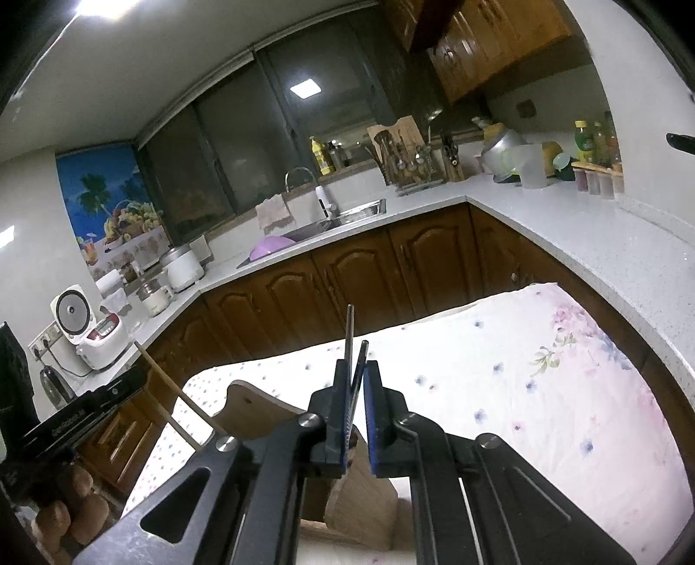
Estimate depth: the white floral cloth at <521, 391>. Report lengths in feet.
0.8
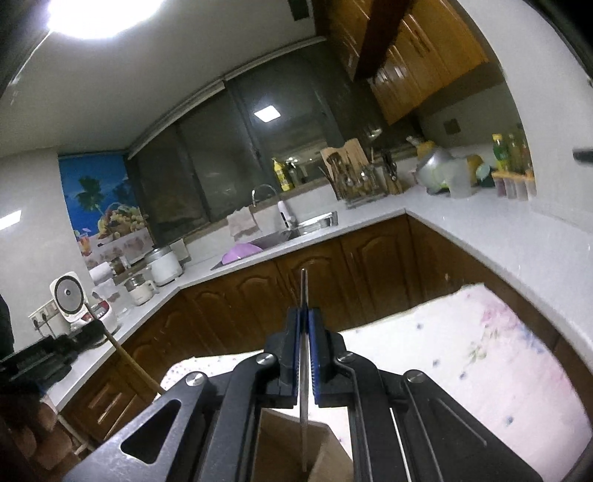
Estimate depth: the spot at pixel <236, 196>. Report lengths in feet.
6.0
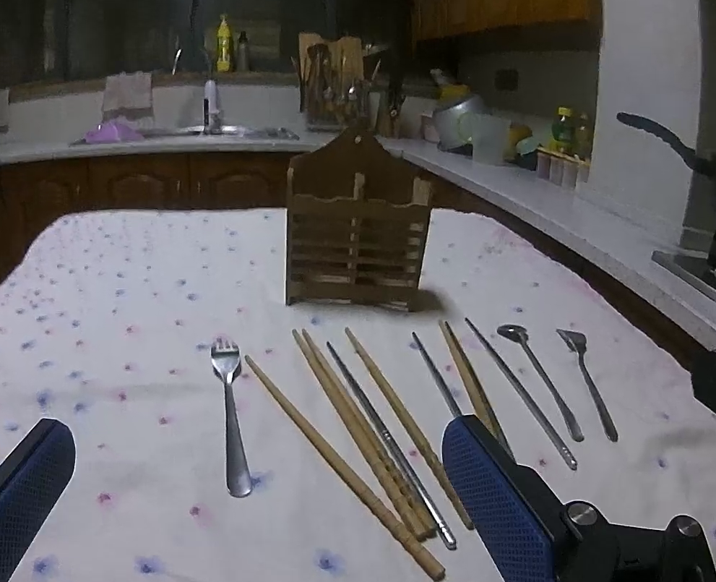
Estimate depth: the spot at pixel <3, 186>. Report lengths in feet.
3.8
